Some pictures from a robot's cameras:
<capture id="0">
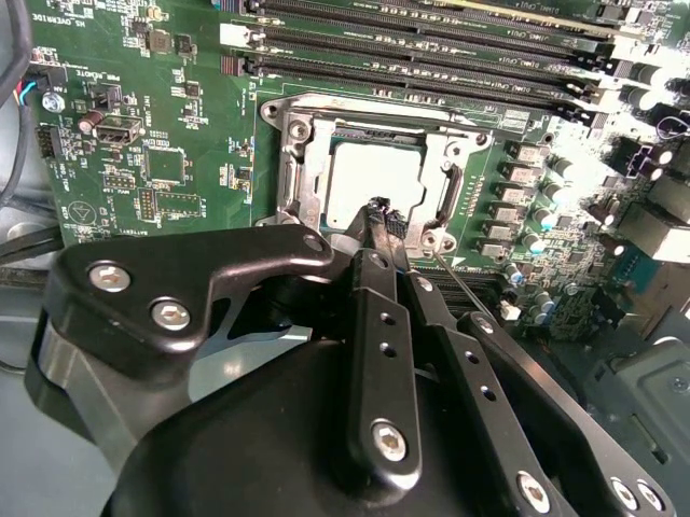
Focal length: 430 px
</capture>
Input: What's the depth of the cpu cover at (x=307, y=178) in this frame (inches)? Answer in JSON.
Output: {"result_in": 7.5}
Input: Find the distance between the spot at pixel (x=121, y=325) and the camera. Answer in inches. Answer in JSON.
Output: {"result_in": 2.6}
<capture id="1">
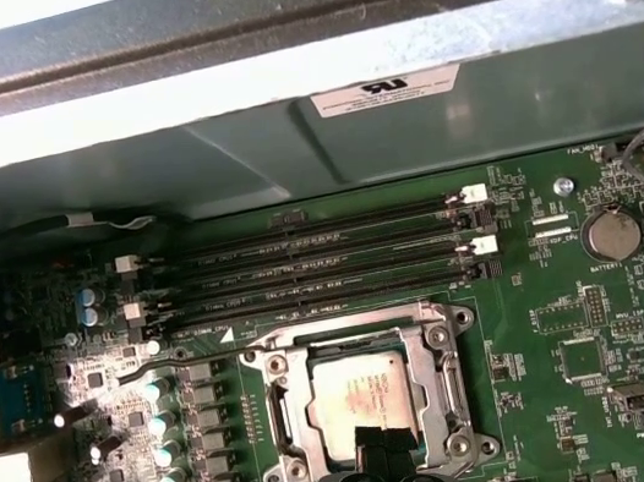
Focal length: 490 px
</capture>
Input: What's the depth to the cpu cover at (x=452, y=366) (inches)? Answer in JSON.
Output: {"result_in": 7.8}
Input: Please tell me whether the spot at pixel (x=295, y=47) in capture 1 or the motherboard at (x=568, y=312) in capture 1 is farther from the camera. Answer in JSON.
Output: {"result": "motherboard at (x=568, y=312) in capture 1"}
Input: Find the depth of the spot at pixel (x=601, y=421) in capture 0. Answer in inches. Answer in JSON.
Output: {"result_in": 8.6}
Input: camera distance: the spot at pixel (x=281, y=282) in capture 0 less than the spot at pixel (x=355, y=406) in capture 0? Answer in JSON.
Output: {"result": false}
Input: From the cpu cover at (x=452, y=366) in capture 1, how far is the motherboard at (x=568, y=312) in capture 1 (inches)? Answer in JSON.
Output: {"result_in": 2.1}
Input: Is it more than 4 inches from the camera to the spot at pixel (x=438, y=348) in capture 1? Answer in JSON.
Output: {"result": true}
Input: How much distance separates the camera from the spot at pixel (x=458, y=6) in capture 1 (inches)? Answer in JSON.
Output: {"result_in": 2.4}
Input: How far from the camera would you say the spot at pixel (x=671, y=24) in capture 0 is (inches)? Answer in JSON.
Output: {"result_in": 6.8}
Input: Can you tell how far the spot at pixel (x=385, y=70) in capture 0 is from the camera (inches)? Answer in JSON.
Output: {"result_in": 6.8}
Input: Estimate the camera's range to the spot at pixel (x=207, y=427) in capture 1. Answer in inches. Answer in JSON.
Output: {"result_in": 8.5}
